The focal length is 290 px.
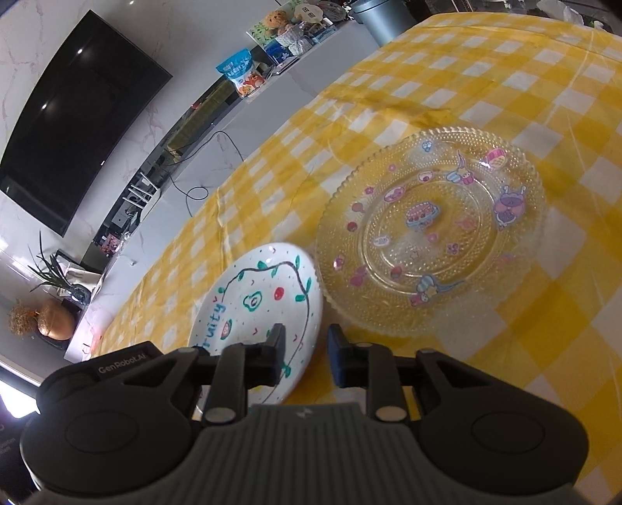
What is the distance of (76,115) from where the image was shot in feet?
3.471

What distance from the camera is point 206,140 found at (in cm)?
135.5

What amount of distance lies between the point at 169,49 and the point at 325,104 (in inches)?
55.32

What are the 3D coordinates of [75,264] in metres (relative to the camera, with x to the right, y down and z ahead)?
(-1.636, 0.022, 1.586)

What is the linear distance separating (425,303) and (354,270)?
0.055 metres

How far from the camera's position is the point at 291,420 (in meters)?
0.054

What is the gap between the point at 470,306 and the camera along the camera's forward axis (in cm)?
12.8

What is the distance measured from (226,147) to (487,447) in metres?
1.511

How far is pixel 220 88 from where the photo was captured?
4.569 ft

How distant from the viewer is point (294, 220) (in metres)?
0.265

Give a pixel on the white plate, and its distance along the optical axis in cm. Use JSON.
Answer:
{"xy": [264, 299], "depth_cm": 21.5}

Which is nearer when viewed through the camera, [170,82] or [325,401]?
[325,401]

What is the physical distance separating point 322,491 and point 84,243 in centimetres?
219.7

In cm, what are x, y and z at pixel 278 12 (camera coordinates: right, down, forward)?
(-14.7, -134.0, 113.1)

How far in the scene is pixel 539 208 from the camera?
0.118m

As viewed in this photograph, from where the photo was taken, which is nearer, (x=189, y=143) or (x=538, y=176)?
(x=538, y=176)

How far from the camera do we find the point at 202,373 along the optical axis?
84mm

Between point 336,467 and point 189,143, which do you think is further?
point 189,143

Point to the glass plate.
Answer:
[432, 233]
